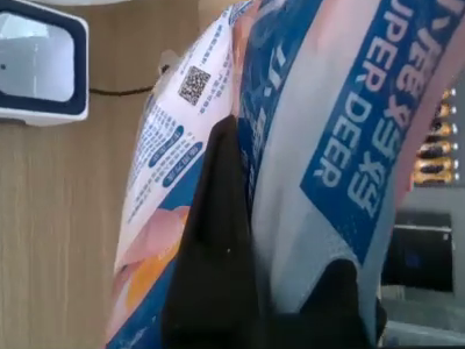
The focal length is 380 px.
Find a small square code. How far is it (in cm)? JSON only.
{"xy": [197, 77], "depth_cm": 12.5}
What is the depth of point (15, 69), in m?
0.293
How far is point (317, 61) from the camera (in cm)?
6.7
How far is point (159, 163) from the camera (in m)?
0.123
